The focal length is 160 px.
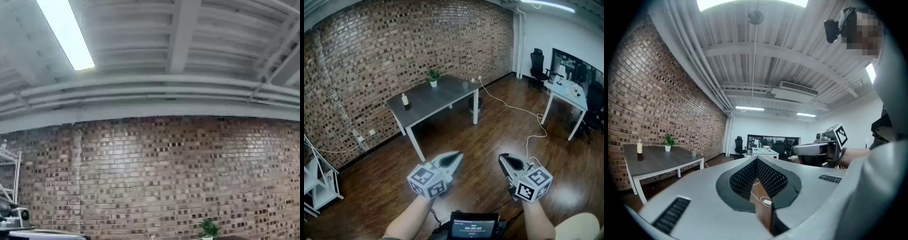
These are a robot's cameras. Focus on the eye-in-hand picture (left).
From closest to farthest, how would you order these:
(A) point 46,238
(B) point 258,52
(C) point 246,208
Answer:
(A) point 46,238, (C) point 246,208, (B) point 258,52

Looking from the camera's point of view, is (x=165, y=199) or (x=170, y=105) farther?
(x=170, y=105)

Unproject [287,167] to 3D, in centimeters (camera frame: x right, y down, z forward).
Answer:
(207.5, 55.3, 192.6)

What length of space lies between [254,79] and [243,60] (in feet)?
0.999

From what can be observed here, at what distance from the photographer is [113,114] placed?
2.177 metres

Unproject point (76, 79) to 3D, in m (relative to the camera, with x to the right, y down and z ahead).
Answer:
(-0.995, -0.601, 2.170)

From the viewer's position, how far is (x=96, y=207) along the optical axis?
1.568m

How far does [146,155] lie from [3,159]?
1896mm

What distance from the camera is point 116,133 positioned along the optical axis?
204.4cm

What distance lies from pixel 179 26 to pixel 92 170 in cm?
175.8

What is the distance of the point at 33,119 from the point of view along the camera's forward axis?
2139mm

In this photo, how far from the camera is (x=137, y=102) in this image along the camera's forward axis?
89.68 inches

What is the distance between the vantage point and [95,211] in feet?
5.059

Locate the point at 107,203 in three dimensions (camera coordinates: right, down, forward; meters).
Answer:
(-0.484, 0.921, 1.600)

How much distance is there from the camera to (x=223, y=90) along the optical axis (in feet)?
6.549

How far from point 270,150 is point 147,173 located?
184.0cm

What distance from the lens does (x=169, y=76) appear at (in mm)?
1845

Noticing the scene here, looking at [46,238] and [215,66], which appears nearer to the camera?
[46,238]

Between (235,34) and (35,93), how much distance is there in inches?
94.91

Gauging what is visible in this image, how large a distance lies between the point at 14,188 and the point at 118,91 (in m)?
1.836

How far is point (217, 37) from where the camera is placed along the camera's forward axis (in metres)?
1.850

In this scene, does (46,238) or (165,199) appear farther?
(165,199)

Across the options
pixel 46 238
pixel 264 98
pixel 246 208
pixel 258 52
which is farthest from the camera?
pixel 264 98
